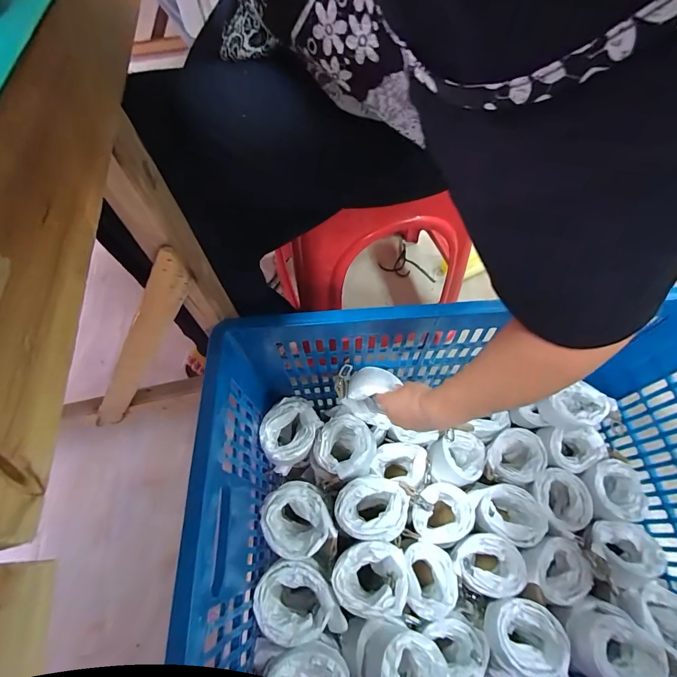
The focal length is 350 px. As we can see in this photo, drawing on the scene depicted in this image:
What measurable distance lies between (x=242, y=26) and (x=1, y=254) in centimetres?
36.1

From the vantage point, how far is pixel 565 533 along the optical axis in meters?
0.57

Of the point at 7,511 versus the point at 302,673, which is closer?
the point at 7,511

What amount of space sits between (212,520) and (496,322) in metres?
0.41

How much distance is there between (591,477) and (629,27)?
71.7cm

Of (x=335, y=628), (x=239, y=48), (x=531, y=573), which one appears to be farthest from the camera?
(x=531, y=573)

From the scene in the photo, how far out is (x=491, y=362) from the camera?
34.4cm

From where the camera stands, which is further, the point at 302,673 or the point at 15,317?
the point at 302,673

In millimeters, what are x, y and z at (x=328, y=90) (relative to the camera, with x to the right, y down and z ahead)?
(-9, -216, 307)

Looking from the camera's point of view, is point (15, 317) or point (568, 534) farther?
point (568, 534)

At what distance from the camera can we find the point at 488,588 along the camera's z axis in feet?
1.79

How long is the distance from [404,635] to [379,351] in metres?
0.36

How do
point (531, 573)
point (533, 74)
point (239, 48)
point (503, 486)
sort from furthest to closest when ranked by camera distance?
point (503, 486)
point (531, 573)
point (239, 48)
point (533, 74)

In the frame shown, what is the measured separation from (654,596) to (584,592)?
0.11 metres

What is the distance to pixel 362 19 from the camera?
180mm

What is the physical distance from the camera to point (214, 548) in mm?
367

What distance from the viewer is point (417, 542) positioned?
58.2 cm

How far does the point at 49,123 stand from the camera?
0.556 feet

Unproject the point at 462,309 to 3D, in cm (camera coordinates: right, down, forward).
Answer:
(15.0, -3.4, 42.6)

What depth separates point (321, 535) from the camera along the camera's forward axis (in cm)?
50.9

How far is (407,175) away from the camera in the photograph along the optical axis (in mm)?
431

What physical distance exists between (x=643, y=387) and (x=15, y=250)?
800 millimetres

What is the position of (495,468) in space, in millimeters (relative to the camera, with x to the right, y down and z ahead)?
(280, 233, 631)
